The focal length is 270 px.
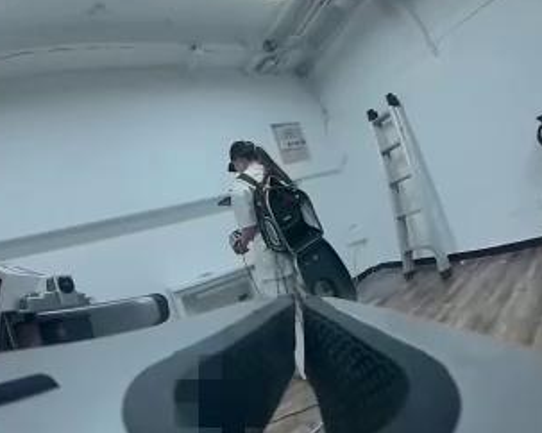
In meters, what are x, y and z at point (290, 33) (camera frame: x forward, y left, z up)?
(3.091, -0.234, 2.440)

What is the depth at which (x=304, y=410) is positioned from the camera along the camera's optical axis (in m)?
1.419

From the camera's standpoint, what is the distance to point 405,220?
9.763ft

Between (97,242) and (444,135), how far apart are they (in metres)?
3.747

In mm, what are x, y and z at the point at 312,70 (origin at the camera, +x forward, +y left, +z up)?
(3804, -630, 2280)

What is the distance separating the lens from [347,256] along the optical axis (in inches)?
147.06

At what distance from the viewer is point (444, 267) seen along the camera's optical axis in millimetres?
2413

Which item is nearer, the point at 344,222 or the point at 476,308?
the point at 476,308

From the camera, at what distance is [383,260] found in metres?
3.658

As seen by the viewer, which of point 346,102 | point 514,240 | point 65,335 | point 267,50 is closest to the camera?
point 65,335

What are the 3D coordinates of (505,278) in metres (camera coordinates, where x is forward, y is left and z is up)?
(1.767, -1.887, -0.576)

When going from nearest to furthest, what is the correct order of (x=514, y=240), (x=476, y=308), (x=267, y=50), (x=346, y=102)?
(x=476, y=308) → (x=514, y=240) → (x=267, y=50) → (x=346, y=102)

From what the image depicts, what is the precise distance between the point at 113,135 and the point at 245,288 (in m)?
2.236

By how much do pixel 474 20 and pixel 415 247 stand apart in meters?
2.432

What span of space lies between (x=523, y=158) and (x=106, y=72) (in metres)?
4.492

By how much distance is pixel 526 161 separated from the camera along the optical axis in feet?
5.915

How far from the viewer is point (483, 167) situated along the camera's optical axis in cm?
217.5

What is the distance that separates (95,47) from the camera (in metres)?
2.215

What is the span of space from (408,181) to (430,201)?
1.106 feet

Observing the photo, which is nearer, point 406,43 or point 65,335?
point 65,335

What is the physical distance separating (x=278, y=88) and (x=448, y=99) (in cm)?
234.9

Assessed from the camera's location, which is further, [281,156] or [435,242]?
[281,156]

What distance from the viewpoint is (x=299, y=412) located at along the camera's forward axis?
142.8cm
